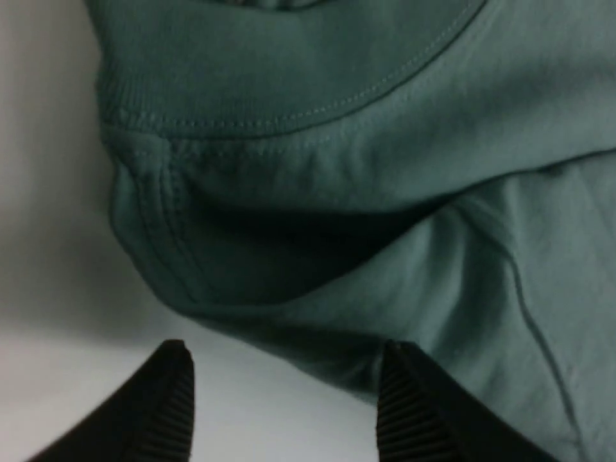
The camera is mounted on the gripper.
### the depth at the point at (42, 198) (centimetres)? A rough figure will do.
~11 cm

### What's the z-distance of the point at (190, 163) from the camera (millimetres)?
~123 mm

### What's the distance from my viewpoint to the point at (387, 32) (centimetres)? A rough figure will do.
~14 cm

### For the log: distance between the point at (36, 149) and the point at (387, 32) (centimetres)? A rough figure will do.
~8 cm

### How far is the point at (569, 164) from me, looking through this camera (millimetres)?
~181 mm

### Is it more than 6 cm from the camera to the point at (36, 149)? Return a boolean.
True

